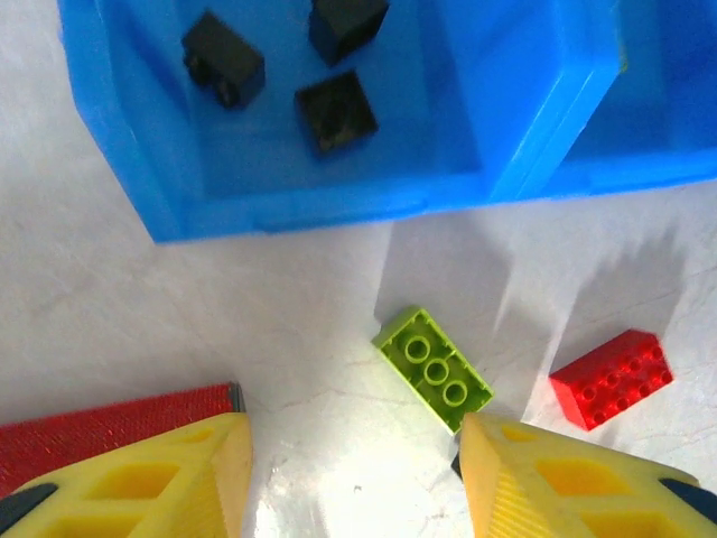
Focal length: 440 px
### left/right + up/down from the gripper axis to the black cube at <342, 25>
left: 0.2 inches, up: 3.4 inches

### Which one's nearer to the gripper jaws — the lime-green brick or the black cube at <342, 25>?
the lime-green brick

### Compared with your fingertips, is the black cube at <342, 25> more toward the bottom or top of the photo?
top

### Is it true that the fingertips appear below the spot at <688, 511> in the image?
no

